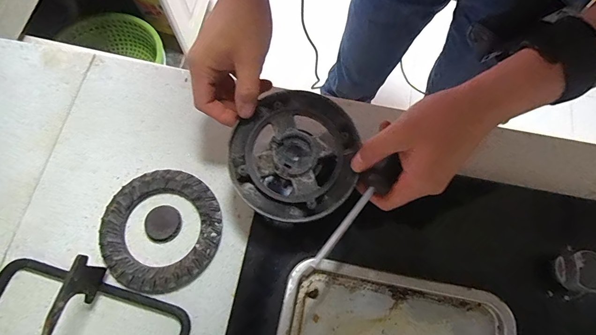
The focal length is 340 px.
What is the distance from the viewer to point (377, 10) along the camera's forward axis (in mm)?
575

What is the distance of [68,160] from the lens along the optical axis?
391 millimetres

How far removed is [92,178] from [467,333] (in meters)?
0.427

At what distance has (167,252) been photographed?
0.363m

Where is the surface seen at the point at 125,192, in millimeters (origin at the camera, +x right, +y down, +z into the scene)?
(-185, 26, 369)

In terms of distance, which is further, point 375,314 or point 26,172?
point 26,172

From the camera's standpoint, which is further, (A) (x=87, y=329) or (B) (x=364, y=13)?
(B) (x=364, y=13)

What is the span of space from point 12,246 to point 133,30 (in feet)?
2.938

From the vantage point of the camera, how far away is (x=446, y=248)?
51.9cm

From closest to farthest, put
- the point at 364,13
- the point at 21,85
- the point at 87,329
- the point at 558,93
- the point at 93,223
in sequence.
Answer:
the point at 558,93 < the point at 87,329 < the point at 93,223 < the point at 21,85 < the point at 364,13

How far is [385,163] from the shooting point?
30.0 centimetres

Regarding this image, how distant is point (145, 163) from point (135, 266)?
115mm

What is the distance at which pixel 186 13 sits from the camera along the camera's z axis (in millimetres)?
1150

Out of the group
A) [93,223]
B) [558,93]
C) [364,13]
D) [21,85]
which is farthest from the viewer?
[364,13]

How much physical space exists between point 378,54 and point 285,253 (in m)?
0.434

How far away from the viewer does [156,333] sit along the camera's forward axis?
1.099 ft

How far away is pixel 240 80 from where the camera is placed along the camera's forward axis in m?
0.304

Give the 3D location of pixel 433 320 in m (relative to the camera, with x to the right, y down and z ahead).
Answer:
(0.135, 0.153, 0.342)

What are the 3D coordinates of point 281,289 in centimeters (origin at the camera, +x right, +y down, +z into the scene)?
(-1.7, 12.2, 34.2)

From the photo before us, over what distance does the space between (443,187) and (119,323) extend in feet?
1.094

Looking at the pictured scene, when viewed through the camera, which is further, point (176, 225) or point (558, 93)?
point (176, 225)

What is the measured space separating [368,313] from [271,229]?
12.8 cm

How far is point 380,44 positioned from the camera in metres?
0.613
